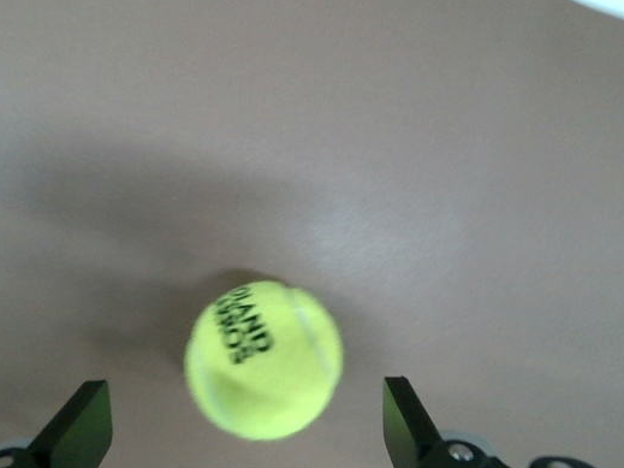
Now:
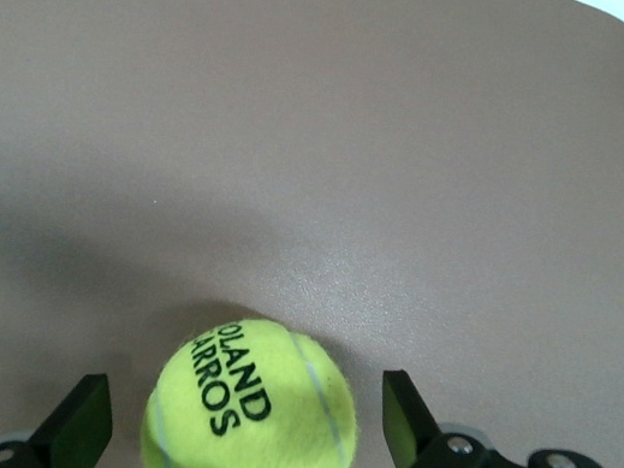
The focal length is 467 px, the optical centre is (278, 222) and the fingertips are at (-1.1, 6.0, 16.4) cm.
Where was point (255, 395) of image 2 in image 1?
[261, 334]
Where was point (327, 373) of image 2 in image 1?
[313, 315]
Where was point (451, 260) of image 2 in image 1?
[420, 212]
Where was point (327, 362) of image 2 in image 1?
[316, 306]
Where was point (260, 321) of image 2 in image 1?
[264, 282]
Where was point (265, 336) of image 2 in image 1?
[267, 293]
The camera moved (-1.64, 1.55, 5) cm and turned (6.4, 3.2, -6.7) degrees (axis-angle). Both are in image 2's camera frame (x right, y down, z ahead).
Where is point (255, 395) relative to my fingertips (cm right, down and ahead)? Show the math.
In image 1: (261, 334)
Lens distortion: small
Without the rotation = (261, 334) rotated by (-6.4, -3.2, 6.7) degrees = (217, 387)
Disparity in x = 217 - 255 = -38 px
Pixels from centre = 217 - 278 = -61 px
Depth = (focal length × move right - pixels from centre × move ahead) / disparity = (467 × (-1.64) - (-61) × 5) / (-38) = (-765.88 - (-305)) / (-38) = -460.88 / (-38) = 12.1 cm
Right of the camera = (x - centre x) × depth / focal length = (255 - 278) × 12.1 / 467 = -0.6 cm
Down from the camera = (y - centre y) × depth / focal length = (395 - 222) × 12.1 / 467 = 4.5 cm
Offset = (right, down, depth) - fingertips = (-0.6, 4.5, 12.1) - (-1.1, 6.0, 16.4) = (0.5, -1.5, -4.3) cm
Between the fingers? no
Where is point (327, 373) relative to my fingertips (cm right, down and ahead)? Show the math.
In image 1: (313, 315)
Lens distortion: small
Without the rotation = (313, 315) rotated by (-6.4, -3.2, 6.7) degrees = (273, 372)
Disparity in x = 273 - 327 = -54 px
Pixels from centre = 273 - 278 = -5 px
Depth = (focal length × move right - pixels from centre × move ahead) / disparity = (467 × (-1.64) - (-5) × 5) / (-54) = (-765.88 - (-25)) / (-54) = -740.88 / (-54) = 13.7 cm
Right of the camera = (x - centre x) × depth / focal length = (327 - 278) × 13.7 / 467 = 1.4 cm
Down from the camera = (y - centre y) × depth / focal length = (373 - 222) × 13.7 / 467 = 4.4 cm
Offset = (right, down, depth) - fingertips = (1.4, 4.4, 13.7) - (-1.1, 6.0, 16.4) = (2.5, -1.6, -2.7) cm
Between the fingers? maybe
